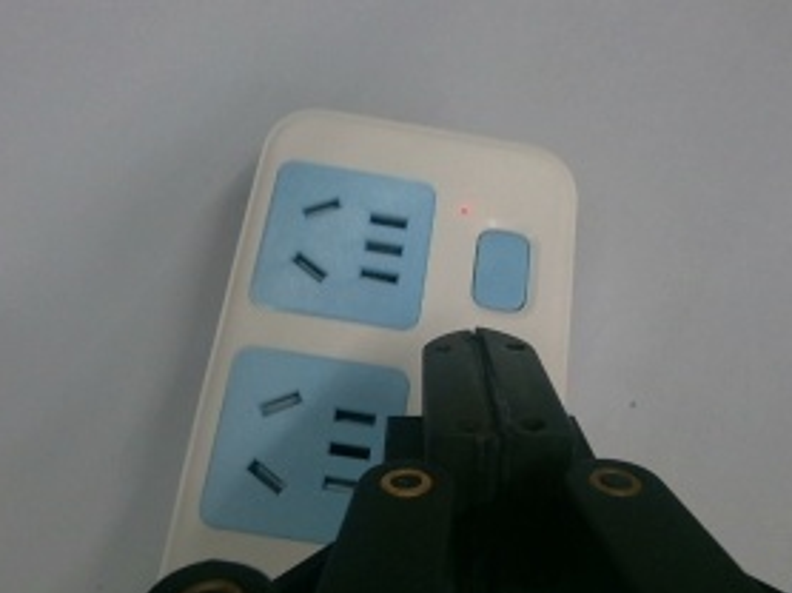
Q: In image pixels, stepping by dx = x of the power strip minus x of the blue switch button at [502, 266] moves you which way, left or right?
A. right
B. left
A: B
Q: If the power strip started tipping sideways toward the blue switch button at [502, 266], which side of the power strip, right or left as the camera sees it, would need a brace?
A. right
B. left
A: A
